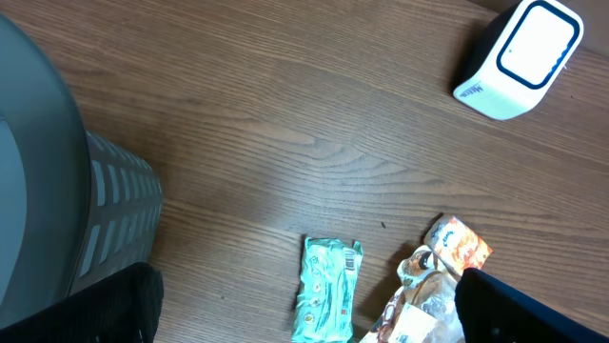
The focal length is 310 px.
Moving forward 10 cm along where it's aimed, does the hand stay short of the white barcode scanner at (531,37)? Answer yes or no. Yes.
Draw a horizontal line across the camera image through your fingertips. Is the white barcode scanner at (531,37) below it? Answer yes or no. No.
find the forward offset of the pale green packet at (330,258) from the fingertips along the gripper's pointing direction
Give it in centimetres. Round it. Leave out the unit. 22
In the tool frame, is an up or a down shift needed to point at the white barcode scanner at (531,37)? up
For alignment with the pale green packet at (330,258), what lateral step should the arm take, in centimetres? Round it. right by 3
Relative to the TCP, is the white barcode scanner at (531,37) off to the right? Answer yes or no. Yes.
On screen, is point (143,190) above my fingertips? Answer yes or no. Yes.
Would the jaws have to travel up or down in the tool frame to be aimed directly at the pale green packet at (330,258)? down
